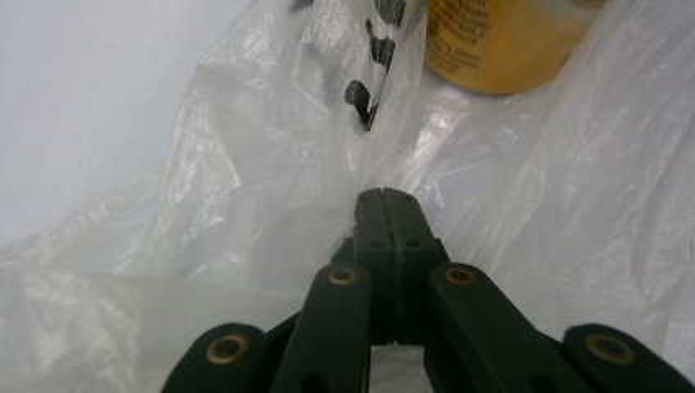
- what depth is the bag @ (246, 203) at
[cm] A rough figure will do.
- 11 centimetres.
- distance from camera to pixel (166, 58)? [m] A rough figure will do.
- 0.15 metres.
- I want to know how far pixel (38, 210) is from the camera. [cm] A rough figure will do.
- 14 centimetres.
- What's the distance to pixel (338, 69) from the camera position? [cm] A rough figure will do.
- 12 centimetres.
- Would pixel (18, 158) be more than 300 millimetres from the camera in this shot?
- No.
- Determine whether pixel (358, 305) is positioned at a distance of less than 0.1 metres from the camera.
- Yes.
